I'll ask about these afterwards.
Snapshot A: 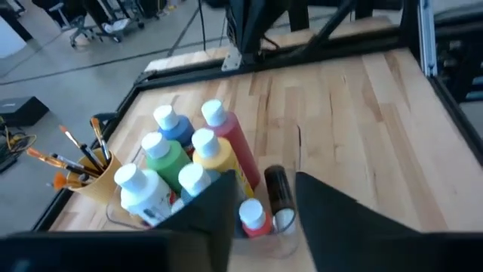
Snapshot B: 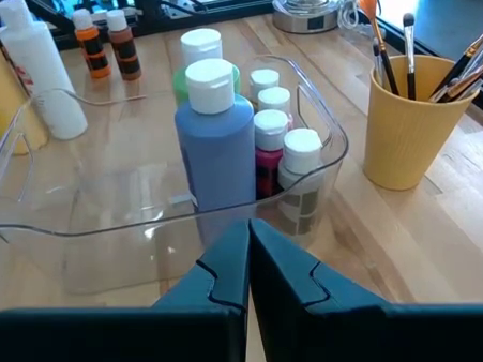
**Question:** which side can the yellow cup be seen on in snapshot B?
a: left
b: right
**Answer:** b

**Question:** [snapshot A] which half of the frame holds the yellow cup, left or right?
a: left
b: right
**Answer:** a

